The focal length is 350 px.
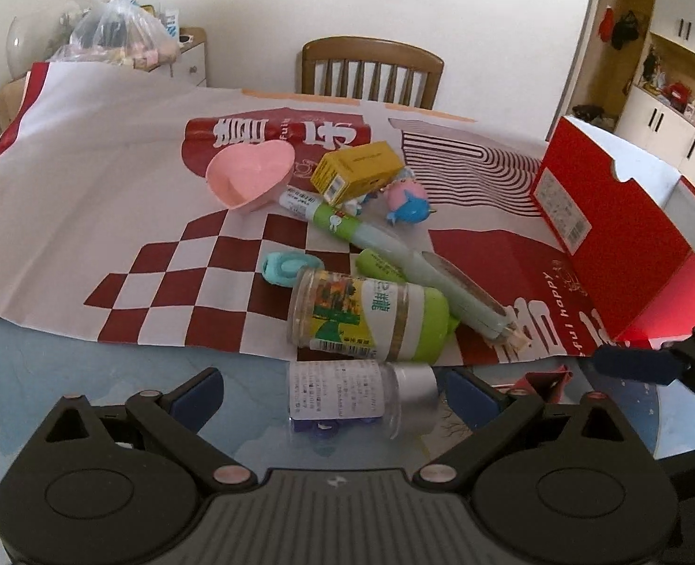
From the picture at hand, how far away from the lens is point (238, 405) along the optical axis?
0.554 feet

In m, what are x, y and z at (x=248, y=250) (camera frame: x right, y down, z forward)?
(-0.068, -0.022, 0.236)

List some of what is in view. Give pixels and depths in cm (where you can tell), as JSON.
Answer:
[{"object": "yellow box", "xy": [356, 171], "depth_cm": 24.5}, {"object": "heart bowl", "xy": [248, 175], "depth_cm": 26.6}, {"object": "green-capped jar", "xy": [367, 319], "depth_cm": 17.0}, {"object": "clear vial", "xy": [344, 393]}]

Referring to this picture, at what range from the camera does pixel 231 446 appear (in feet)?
0.504

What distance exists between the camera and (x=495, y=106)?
1.086 meters

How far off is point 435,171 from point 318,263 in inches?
8.28

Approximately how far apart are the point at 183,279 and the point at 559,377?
0.744 feet

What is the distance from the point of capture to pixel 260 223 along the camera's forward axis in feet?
0.847

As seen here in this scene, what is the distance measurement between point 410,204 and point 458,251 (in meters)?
0.053

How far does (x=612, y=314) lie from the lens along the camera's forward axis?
231 mm

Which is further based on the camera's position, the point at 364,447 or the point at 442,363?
the point at 442,363

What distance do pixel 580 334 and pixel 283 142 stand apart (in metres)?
0.274

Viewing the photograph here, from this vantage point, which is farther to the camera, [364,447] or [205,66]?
[205,66]

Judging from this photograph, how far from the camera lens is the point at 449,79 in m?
1.016

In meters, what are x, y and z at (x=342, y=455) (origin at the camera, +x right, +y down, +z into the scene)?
(-0.002, 0.086, 0.159)

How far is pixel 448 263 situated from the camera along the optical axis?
0.235 meters

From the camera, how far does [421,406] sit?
14.4cm
